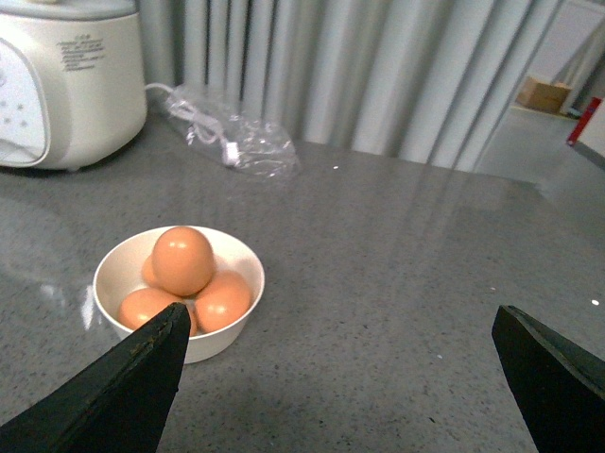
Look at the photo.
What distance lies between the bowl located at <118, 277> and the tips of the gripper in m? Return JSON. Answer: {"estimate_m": 0.235}
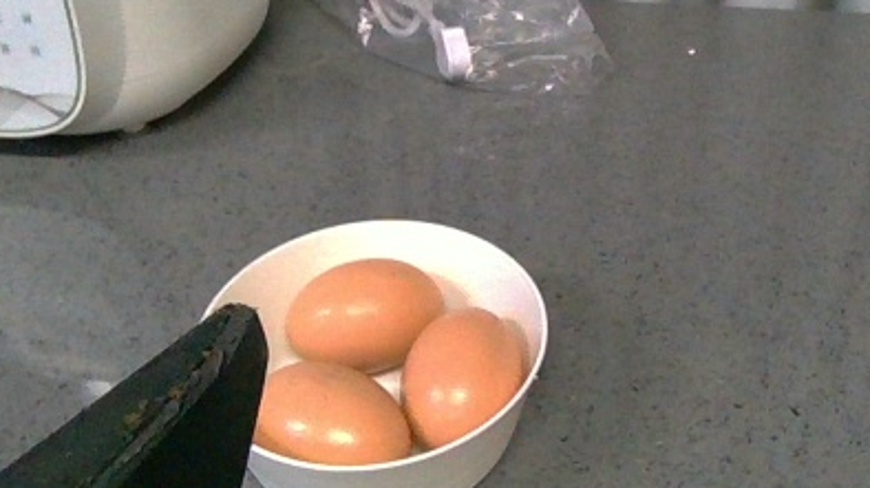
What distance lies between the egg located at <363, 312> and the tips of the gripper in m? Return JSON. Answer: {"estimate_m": 0.229}
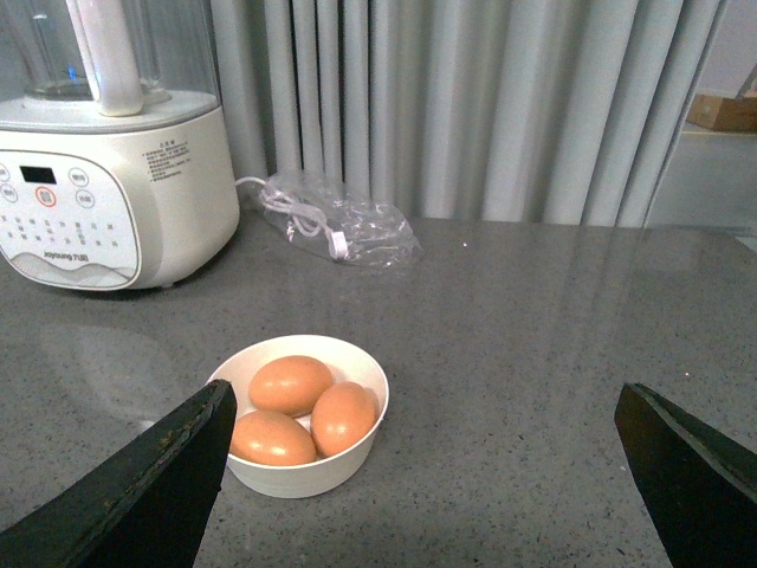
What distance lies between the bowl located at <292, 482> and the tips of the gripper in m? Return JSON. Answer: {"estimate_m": 0.192}
